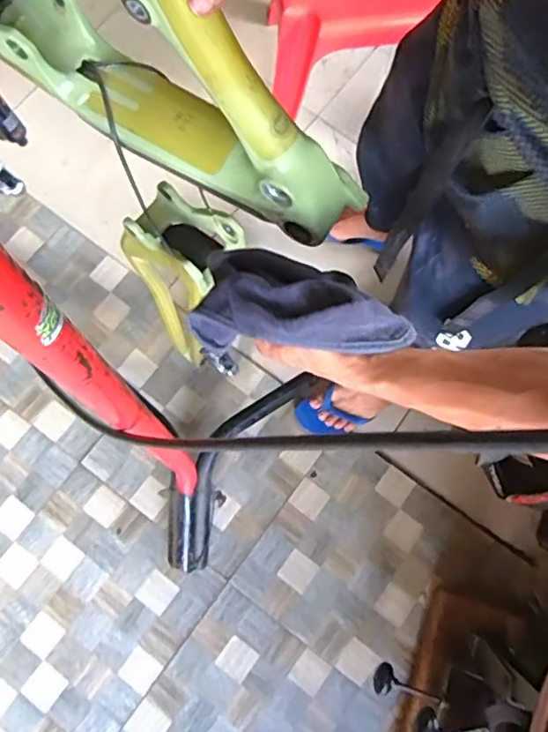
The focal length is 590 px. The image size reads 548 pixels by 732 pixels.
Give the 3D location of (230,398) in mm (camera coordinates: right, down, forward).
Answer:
(-95, 70, 1274)

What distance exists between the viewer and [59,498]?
1.21m

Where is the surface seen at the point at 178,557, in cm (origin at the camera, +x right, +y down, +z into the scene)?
(-18.3, 36.7, 112.3)

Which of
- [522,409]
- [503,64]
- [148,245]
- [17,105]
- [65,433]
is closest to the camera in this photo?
[503,64]

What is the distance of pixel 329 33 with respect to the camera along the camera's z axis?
1.01 meters

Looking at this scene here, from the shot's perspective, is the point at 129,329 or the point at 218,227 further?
the point at 129,329

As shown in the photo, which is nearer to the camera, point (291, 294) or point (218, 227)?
point (291, 294)

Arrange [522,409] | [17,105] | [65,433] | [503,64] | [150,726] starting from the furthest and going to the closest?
[17,105] → [65,433] → [150,726] → [522,409] → [503,64]

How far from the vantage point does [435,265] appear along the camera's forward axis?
628 mm

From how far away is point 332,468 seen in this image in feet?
4.05

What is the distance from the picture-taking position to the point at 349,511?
1208mm

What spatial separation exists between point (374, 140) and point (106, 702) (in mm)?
1111

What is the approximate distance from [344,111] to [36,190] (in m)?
0.77

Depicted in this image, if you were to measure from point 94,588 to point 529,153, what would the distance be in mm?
1108

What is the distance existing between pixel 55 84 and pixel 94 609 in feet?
3.17

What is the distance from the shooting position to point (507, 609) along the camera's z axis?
1172 mm

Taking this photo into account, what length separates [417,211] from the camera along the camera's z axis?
580mm

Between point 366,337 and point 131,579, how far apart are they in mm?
893

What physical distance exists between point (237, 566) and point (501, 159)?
3.166ft

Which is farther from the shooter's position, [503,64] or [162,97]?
[162,97]

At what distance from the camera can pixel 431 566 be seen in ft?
3.94

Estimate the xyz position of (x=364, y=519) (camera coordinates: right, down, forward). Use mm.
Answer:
(185, 315, 1203)

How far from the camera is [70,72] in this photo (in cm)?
58.8
